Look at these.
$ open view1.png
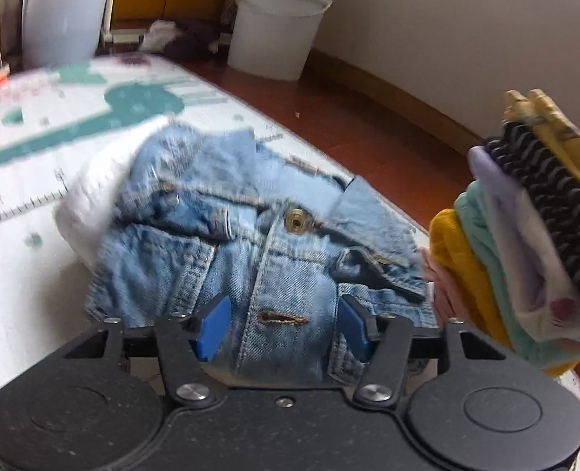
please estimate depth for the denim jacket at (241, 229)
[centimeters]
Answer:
17.7 cm
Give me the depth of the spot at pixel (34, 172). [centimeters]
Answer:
30.9 cm
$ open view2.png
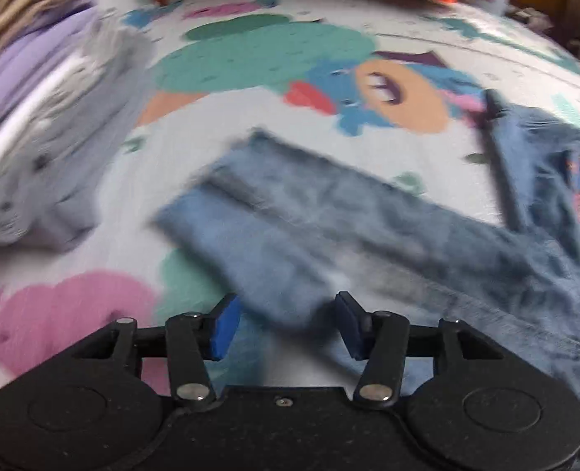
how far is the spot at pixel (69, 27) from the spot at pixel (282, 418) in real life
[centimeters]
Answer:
28.5 cm
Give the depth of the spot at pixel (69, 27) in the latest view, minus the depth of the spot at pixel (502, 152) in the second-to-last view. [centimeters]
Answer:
-5.8 cm
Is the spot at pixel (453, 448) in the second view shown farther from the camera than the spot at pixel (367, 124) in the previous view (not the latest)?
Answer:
no
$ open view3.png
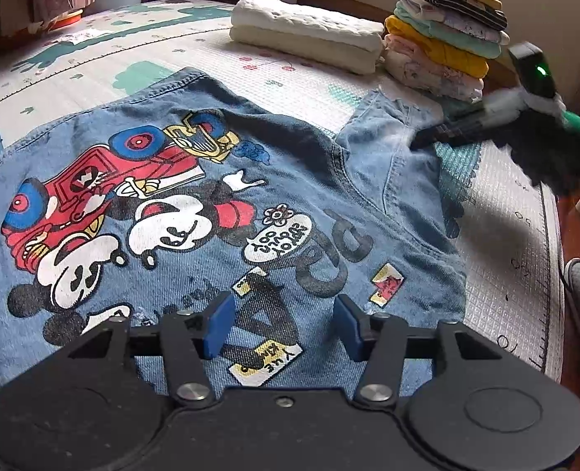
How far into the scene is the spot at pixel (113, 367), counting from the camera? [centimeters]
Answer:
6.2 cm
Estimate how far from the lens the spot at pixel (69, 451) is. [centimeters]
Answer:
3.5 cm
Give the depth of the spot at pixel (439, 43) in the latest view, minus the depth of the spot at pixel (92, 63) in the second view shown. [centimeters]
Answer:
17.4 cm
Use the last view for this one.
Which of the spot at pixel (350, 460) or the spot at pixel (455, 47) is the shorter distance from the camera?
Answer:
the spot at pixel (350, 460)
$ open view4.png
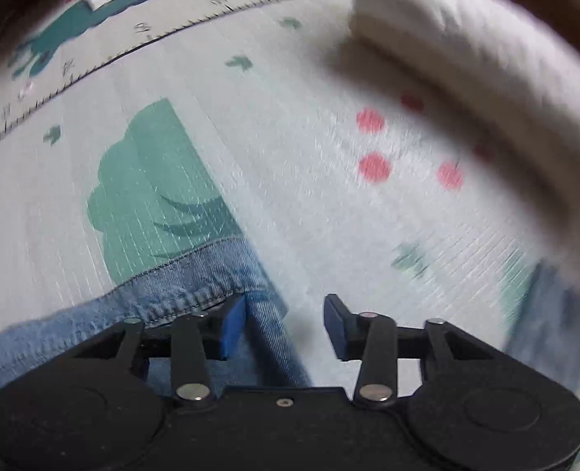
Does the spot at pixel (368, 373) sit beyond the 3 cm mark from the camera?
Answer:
yes
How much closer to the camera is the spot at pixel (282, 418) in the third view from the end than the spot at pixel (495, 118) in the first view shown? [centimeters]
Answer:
76.4 cm
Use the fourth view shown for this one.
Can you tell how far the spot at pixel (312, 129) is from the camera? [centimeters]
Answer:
22.5 cm
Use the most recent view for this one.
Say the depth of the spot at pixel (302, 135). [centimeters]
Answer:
22.3 cm
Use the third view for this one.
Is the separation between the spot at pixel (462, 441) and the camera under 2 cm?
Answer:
no
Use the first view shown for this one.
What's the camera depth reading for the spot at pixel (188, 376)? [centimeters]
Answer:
6.6 cm
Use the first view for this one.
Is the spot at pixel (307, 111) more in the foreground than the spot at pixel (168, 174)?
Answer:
no
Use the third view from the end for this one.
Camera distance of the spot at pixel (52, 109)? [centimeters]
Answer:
18.1 cm
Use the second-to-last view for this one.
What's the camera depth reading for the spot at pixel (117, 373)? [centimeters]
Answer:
6.0 cm
